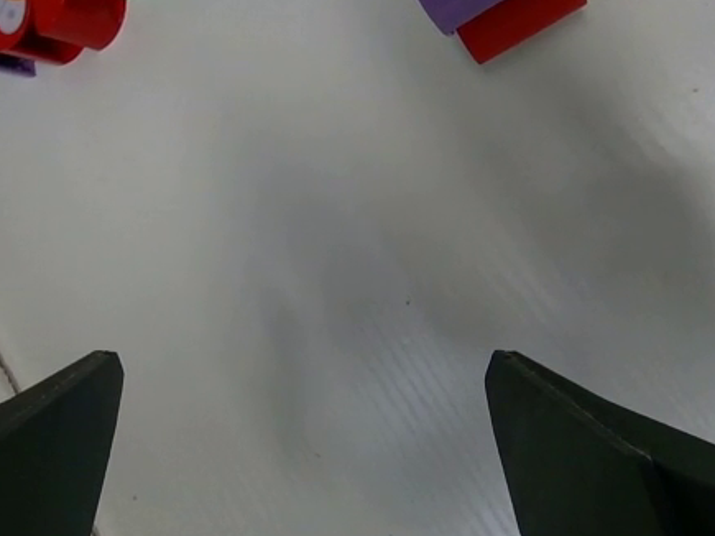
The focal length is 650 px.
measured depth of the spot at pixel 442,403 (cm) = 21.9
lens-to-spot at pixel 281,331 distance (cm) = 24.0
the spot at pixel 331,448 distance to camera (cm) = 23.6
